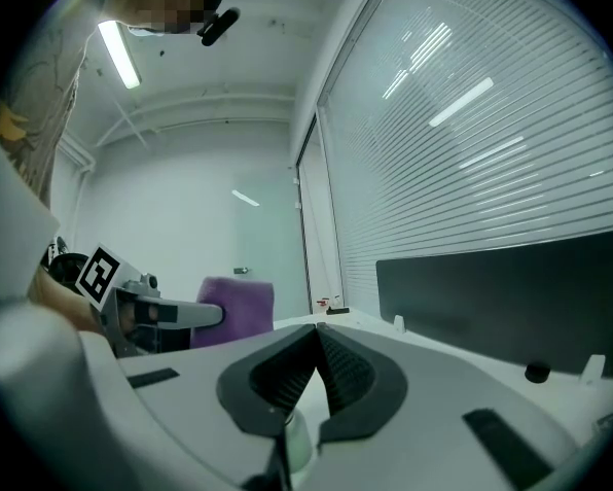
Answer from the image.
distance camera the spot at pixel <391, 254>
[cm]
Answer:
55.3cm.
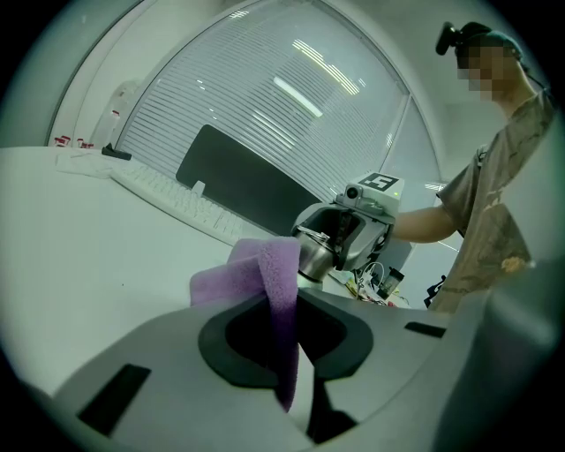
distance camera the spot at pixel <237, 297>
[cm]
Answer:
8.0cm.
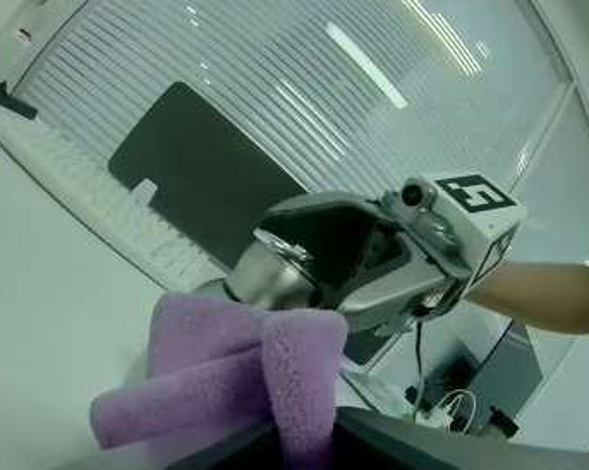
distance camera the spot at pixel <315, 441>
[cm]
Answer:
7.1cm.
